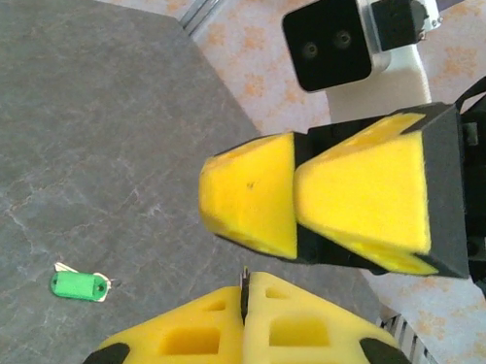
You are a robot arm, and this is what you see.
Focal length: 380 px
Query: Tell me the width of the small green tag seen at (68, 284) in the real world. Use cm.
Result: 2.1 centimeters
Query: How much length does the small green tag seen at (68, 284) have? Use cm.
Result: 4.8 centimeters
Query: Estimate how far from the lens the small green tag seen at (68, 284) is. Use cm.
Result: 32.4 centimeters
